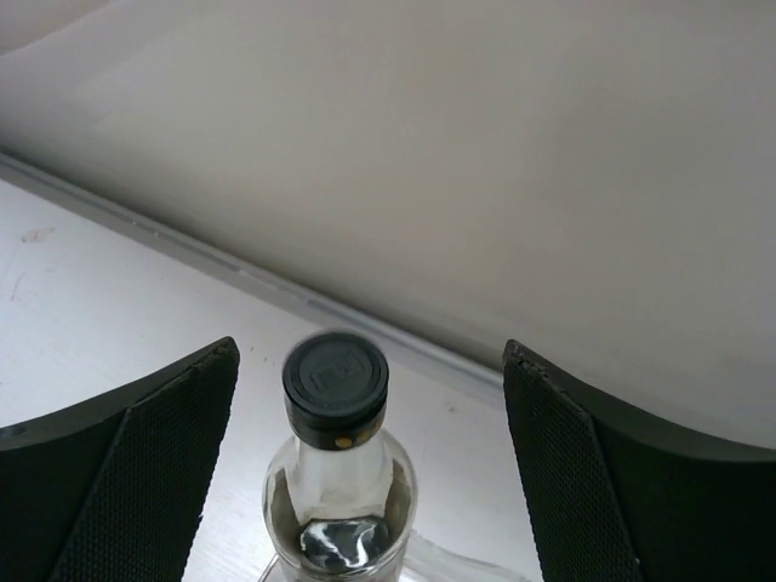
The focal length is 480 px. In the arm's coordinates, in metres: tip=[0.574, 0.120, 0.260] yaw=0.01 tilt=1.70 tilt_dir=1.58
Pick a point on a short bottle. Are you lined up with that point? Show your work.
Short bottle: at (341, 485)
Going straight down, the gripper lands at: (368, 350)
Error right in the picture ≈ -0.007 m
Error up in the picture ≈ -0.024 m
Picture right, in the arm's axes = (cos(yaw), sin(yaw)) = (cos(0.01), sin(0.01)) = (1.000, 0.010)
Picture up, in the arm's axes = (-sin(yaw), cos(yaw)) = (-0.010, 1.000)
Move = error right × picture right + error up × picture up = -0.007 × (1.000, 0.010) + (-0.024) × (-0.010, 1.000) = (-0.007, -0.024) m
New position = tip + move = (0.574, 0.120) + (-0.007, -0.024) = (0.567, 0.096) m
Length of the move = √((-0.007)² + (-0.024)²) = 0.025 m
Lined up (within 0.02 m)? 0.025 ≥ 0.02, so no
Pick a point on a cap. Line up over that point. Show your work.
Cap: at (335, 372)
Going straight down, the gripper lands at: (368, 350)
Error right in the picture ≈ -0.009 m
Error up in the picture ≈ -0.014 m
Picture right, in the arm's axes = (cos(yaw), sin(yaw)) = (cos(0.01), sin(0.01)) = (1.000, 0.010)
Picture up, in the arm's axes = (-sin(yaw), cos(yaw)) = (-0.010, 1.000)
Move = error right × picture right + error up × picture up = -0.009 × (1.000, 0.010) + (-0.014) × (-0.010, 1.000) = (-0.009, -0.014) m
New position = tip + move = (0.574, 0.120) + (-0.009, -0.014) = (0.565, 0.106) m
Length of the move = √((-0.009)² + (-0.014)²) = 0.017 m
Lined up before moving (within 0.02 m)? 0.017 < 0.02, so yes
